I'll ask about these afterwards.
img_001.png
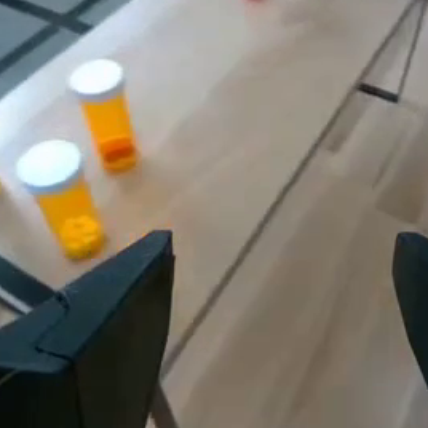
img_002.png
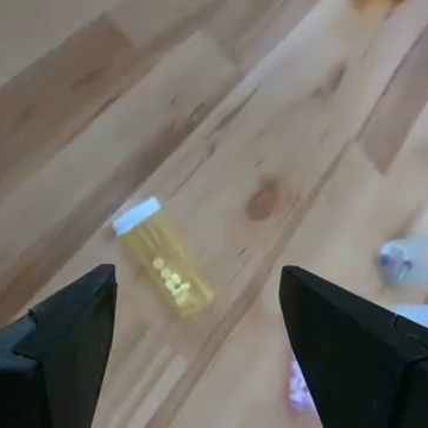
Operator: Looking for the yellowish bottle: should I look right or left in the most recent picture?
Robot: left
